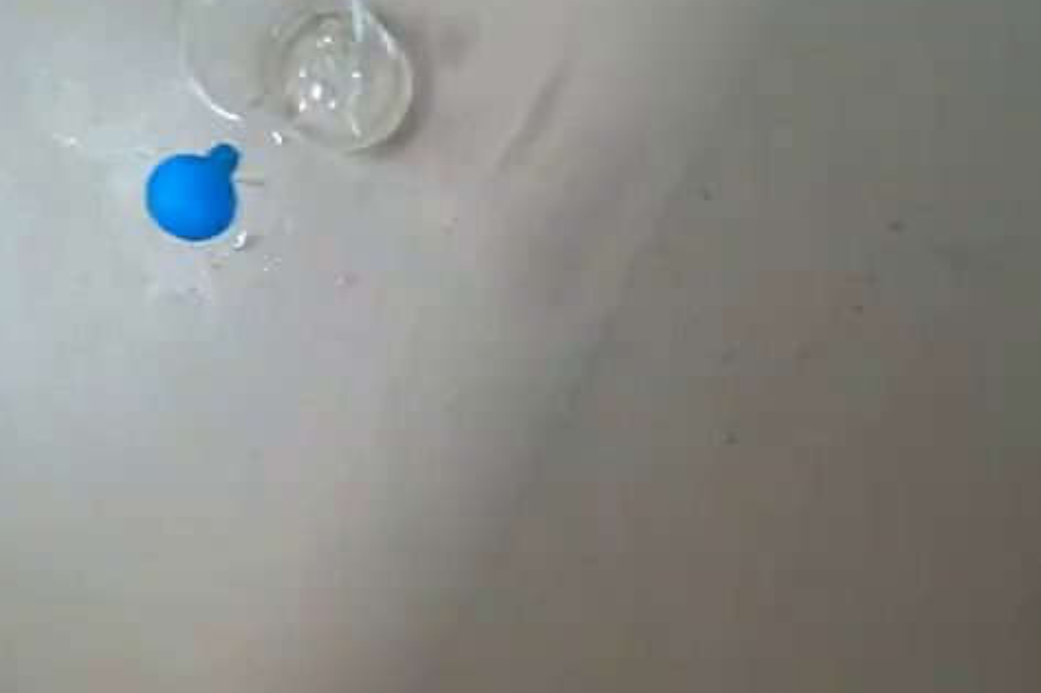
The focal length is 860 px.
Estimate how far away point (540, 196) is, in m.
0.532
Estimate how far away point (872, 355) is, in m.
0.545
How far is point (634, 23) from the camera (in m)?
0.514
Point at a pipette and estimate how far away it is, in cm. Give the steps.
Pixel: (190, 196)
Edge pixels: (192, 155), (192, 240)
Size in pixels = 240 - 155 = 85 px
Actual size ≈ 3.4 cm
Depth = focal length · actual size / size in pixels = 860 · 3.4 / 85 = 34.4 cm
